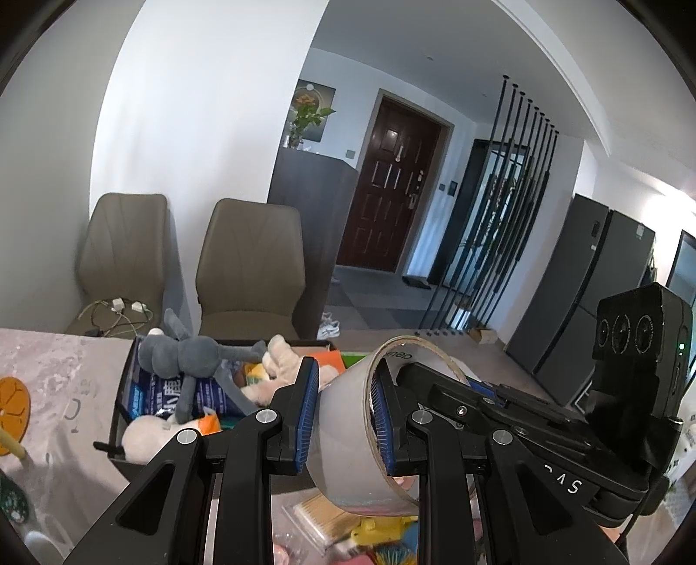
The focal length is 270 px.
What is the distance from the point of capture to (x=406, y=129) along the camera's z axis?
2544mm

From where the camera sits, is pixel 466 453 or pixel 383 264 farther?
pixel 383 264

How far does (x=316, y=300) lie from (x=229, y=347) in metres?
1.112

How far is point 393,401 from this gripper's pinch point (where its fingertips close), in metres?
0.048

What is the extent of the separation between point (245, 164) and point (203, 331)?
705 millimetres

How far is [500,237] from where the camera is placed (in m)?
2.110

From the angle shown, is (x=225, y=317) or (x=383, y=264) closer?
(x=225, y=317)

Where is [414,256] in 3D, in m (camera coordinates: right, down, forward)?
(0.882, -0.518, 3.312)

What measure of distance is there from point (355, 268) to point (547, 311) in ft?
7.265

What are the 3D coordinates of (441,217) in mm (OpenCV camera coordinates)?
(1213, -1007, 3125)

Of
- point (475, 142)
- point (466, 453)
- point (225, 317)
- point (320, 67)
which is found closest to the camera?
point (466, 453)

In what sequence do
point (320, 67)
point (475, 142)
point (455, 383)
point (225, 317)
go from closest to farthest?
point (455, 383) < point (225, 317) < point (320, 67) < point (475, 142)

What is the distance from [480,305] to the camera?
8.122 feet

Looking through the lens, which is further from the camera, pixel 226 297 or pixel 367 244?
pixel 367 244

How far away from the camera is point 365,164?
264.7cm

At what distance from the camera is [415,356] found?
0.414 feet

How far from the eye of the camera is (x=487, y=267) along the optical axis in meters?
2.225

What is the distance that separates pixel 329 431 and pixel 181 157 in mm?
1189

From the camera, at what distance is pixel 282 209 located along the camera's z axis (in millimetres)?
1088

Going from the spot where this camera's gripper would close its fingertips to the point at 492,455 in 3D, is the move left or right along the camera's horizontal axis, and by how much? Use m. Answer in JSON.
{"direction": "right", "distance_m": 0.041}

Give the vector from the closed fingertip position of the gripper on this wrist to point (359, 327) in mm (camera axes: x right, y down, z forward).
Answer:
(114, 203, 1976)

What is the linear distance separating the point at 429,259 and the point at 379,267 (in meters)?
0.688

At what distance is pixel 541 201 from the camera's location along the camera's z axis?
193.7 cm

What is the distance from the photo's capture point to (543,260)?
198.2 centimetres

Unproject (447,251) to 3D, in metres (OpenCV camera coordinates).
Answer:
(1.309, -0.587, 3.223)

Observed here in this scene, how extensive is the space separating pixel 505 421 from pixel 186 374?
0.327 meters

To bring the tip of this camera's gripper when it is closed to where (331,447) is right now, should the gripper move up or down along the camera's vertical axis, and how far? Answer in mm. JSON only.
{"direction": "down", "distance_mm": 22}
